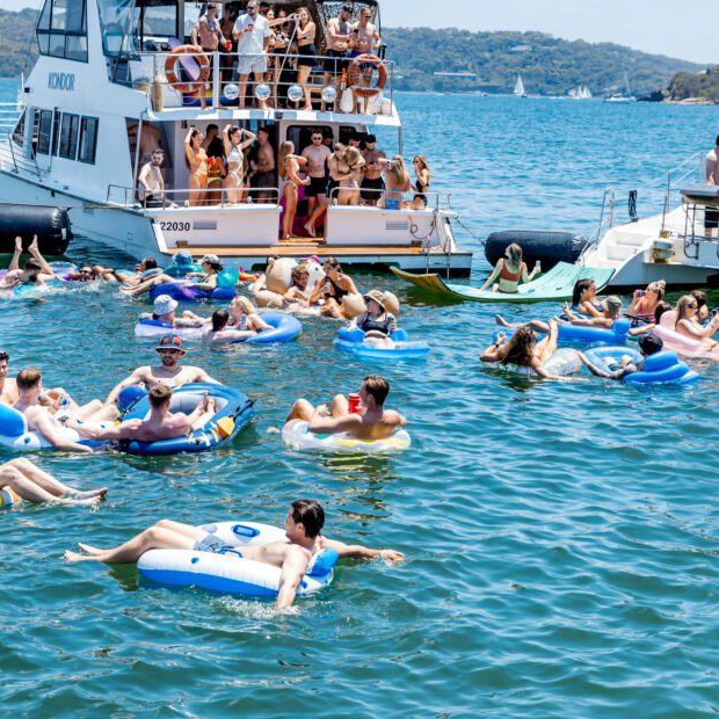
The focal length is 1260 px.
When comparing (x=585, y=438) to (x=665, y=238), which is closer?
(x=585, y=438)

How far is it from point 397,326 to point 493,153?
50116 millimetres

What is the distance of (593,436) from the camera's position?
14740mm

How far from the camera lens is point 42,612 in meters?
9.67

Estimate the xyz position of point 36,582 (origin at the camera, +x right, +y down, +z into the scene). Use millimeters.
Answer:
(-2604, 1800, 10129)

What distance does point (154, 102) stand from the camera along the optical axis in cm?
2292

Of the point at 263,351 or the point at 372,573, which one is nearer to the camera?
the point at 372,573

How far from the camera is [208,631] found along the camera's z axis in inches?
371

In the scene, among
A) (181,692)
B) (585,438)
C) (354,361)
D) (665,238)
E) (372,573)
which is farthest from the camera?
(665,238)

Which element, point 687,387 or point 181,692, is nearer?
point 181,692

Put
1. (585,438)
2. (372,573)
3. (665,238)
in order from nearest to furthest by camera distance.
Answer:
(372,573) < (585,438) < (665,238)

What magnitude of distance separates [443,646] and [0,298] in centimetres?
1403

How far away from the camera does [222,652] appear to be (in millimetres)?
9116

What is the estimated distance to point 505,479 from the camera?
13157mm

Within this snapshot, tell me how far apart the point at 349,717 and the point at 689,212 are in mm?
19059

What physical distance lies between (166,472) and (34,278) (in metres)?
10.0

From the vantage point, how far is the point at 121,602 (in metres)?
9.86

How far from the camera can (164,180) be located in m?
24.1

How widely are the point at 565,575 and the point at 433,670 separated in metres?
2.11

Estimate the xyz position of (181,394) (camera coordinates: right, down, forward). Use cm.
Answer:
(-199, 40, 1409)

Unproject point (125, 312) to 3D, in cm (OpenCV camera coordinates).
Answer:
(-379, -76, 2040)

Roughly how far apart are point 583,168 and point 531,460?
48250 mm

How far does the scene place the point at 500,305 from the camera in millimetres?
22353
